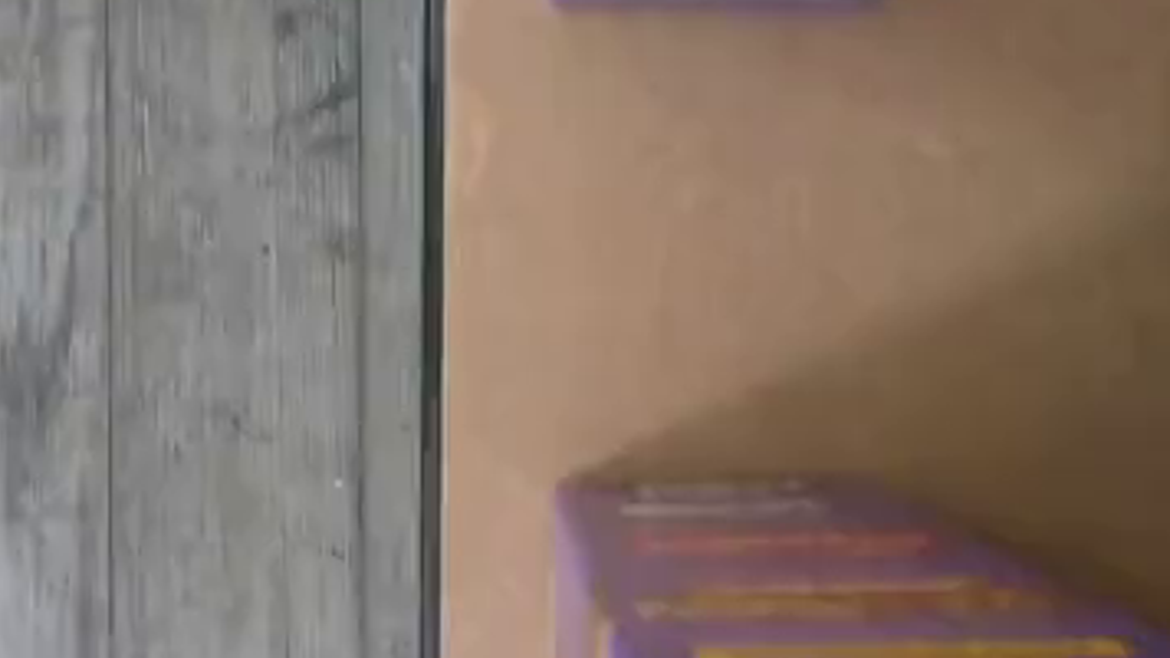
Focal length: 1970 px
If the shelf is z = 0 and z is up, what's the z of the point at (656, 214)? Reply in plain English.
It's 0 millimeters up.

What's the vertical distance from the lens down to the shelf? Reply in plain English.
It's 306 millimeters up.

